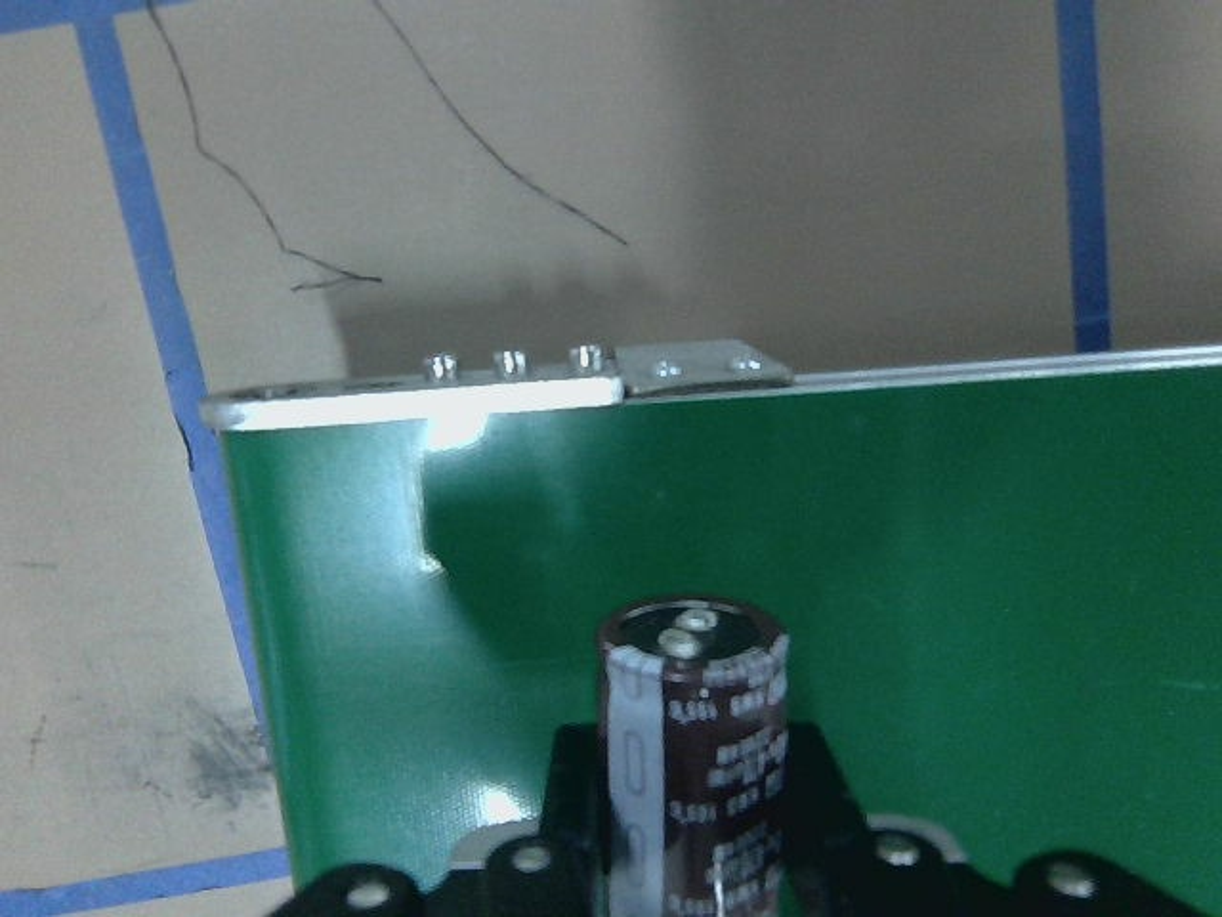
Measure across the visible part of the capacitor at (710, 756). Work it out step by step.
Real size ≈ 2.7 cm
Opposite edges: (604, 756), (783, 756)
Size in the image = 783 - 604 = 179 px
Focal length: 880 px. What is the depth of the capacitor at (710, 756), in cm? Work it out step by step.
Depth = focal length * real size / size in the image = 880 * 2.7 / 179 = 13.3 cm
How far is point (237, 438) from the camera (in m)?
0.17
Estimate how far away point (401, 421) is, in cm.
16.6
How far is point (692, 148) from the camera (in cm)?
22.8
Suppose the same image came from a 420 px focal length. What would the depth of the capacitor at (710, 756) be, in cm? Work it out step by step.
Depth = focal length * real size / size in the image = 420 * 2.7 / 179 = 6.3 cm
